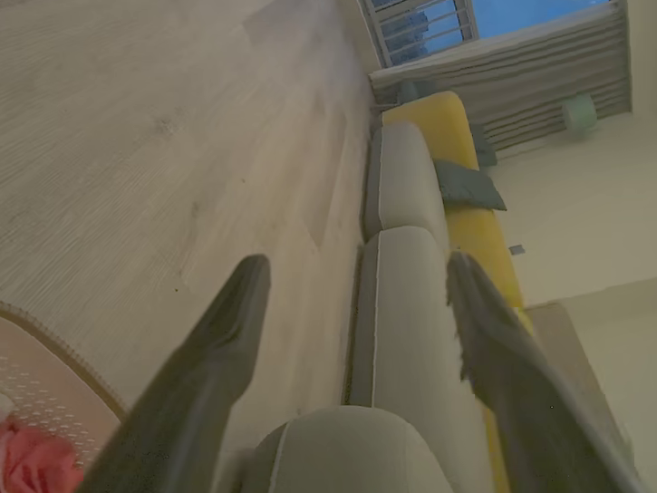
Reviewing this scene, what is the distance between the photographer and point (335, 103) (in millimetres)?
2390

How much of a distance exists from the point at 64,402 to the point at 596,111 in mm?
4369

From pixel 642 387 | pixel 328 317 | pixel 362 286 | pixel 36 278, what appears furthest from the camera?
pixel 642 387

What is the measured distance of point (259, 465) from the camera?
2.641 ft

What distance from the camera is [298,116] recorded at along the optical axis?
1.74m

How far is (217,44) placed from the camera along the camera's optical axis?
1.24m

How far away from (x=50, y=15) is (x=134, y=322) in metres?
0.51

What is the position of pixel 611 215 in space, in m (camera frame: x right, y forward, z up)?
(1.965, 2.890, 0.212)

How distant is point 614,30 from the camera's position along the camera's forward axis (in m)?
3.27

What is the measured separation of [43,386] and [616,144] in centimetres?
419.0

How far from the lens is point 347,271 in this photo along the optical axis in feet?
5.89

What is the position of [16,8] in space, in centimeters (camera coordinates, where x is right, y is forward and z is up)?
(-46.1, 65.1, 35.1)

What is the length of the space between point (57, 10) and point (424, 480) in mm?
970

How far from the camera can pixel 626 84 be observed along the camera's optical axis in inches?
138.40

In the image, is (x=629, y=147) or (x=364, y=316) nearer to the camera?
(x=364, y=316)

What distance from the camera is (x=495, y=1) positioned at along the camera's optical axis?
3805 millimetres

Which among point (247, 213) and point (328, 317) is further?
point (328, 317)

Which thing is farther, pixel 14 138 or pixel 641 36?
pixel 641 36

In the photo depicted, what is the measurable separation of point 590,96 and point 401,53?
1745 mm

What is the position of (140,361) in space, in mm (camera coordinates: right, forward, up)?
(-292, 726, -177)

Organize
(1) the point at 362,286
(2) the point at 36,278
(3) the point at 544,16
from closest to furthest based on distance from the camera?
(2) the point at 36,278, (1) the point at 362,286, (3) the point at 544,16

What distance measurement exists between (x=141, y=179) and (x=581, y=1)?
4.55 meters

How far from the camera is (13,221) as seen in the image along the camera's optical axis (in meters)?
0.59
